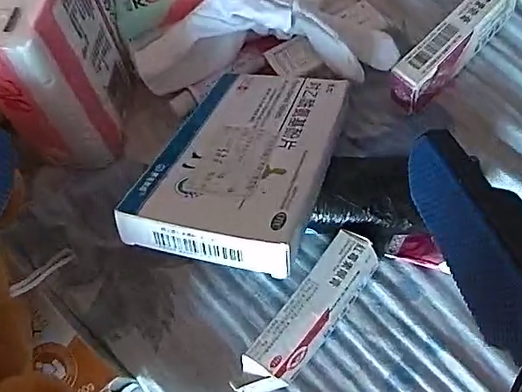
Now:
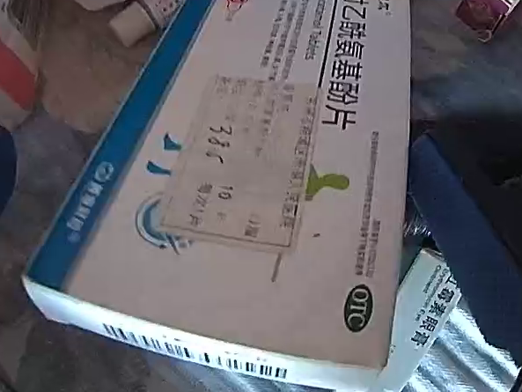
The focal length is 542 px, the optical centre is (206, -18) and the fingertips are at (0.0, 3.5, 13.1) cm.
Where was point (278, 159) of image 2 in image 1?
[250, 162]
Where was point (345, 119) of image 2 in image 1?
[290, 145]
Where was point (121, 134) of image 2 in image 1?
[170, 151]
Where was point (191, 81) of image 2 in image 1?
[210, 128]
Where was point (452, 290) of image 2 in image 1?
[357, 255]
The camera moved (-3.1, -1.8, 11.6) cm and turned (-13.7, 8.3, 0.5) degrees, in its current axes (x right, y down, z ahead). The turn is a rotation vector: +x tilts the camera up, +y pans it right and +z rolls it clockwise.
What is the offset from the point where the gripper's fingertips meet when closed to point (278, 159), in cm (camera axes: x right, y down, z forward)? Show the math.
Match in image 1: (250, 162)
Lens distortion: small
Without the rotation = (250, 162) rotated by (13.7, -8.3, -0.5) degrees = (172, 26)
Parallax in y = 26 - 159 = -133 px
Pixels from centre = 26 - (-18) = 44 px
Depth = (focal length * move down - pixels from centre * move ahead) / parallax = (542 * (-1.8) - 44 * 11.6) / (-133) = (-975.6 - 510.4) / (-133) = -1486 / (-133) = 11.2 cm
Right of the camera: about 1.6 cm
Down from the camera: about 3.8 cm
From the fingertips = (right, down, depth) - fingertips = (1.6, 3.8, 11.2) - (0.0, 3.5, 13.1) = (1.6, 0.3, -1.9) cm
Is that point where the fingertips would close? yes
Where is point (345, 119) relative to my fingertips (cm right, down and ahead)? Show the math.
Match in image 1: (290, 145)
Lens distortion: small
Without the rotation = (290, 145) rotated by (13.7, -8.3, -0.5) degrees = (209, 9)
Parallax in x = 209 - 345 = -136 px
Pixels from centre = 209 - 206 = 3 px
Depth = (focal length * move right - pixels from centre * move ahead) / parallax = (542 * (-3.1) - 3 * 11.6) / (-136) = (-1680.2 - 34.8) / (-136) = -1715 / (-136) = 12.6 cm
Right of the camera: about 3.4 cm
Down from the camera: about 3.3 cm
From the fingertips = (right, down, depth) - fingertips = (3.4, 3.3, 12.6) - (0.0, 3.5, 13.1) = (3.4, -0.2, -0.5) cm
Is that point where the fingertips would close? maybe
